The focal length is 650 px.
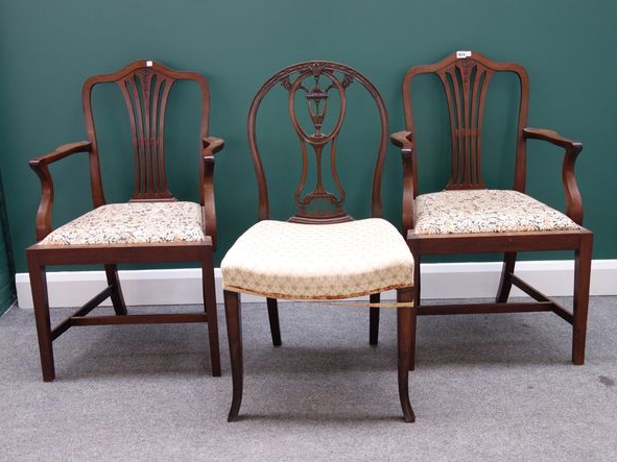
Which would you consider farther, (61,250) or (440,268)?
(440,268)

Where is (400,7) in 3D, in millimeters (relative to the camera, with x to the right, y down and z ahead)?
(354, -861, 2511)

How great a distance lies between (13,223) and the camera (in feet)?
8.97

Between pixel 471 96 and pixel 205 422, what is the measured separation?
1558 millimetres

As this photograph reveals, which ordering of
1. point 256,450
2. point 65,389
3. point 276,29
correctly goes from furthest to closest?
point 276,29, point 65,389, point 256,450

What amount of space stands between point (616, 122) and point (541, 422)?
1.39 metres

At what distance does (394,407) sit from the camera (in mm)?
1937

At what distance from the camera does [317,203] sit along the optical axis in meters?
2.35

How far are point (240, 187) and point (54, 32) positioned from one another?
3.06 ft

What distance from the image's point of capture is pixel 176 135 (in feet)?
8.59

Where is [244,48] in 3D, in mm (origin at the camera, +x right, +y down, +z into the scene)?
(-249, -715, 2549)

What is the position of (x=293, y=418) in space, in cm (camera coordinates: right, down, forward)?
(-4, 55, 190)

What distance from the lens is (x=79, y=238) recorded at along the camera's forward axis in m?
2.03

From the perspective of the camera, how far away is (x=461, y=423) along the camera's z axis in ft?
6.01

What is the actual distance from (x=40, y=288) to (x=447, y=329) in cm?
146

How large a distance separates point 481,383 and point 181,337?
3.67 feet

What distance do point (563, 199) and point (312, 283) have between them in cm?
146

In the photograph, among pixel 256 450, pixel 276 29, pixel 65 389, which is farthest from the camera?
pixel 276 29

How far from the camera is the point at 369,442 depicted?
1759mm

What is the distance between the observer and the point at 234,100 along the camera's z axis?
8.50 feet

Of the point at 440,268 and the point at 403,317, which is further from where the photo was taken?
the point at 440,268

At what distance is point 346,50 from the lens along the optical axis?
8.34ft
